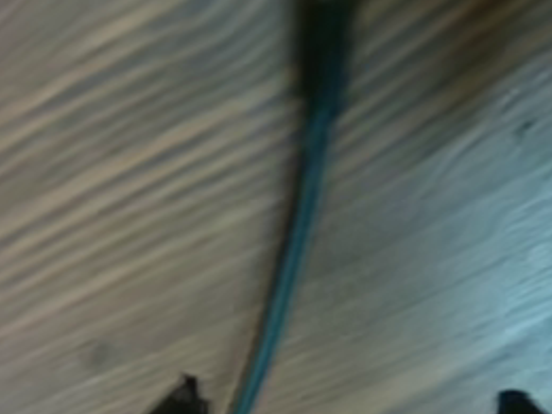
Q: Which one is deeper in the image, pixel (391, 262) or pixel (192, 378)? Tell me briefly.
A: Probably pixel (192, 378).
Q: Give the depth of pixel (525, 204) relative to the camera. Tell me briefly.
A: The depth is 12.7 cm.
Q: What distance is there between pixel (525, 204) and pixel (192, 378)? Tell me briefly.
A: About 8.9 cm apart.
